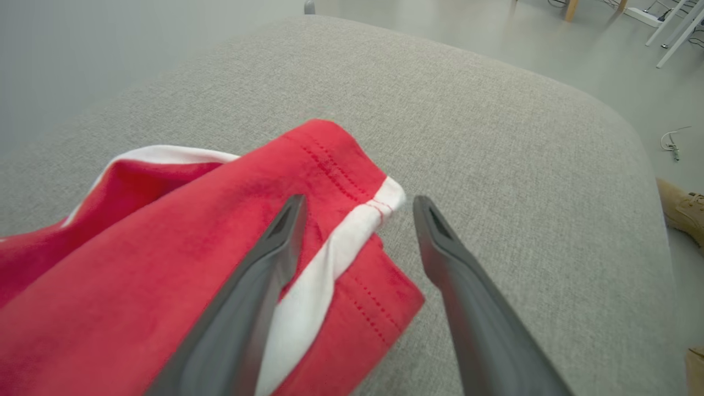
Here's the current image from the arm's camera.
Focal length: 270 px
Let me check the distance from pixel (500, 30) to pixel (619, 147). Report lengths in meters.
approximately 1.560 m
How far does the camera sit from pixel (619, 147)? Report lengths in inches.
approximately 9.2 in
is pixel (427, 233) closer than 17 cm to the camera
yes
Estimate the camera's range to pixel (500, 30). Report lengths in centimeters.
approximately 142.9 cm
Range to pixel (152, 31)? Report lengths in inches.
approximately 19.1 in
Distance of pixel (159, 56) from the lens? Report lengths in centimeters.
approximately 51.3 cm
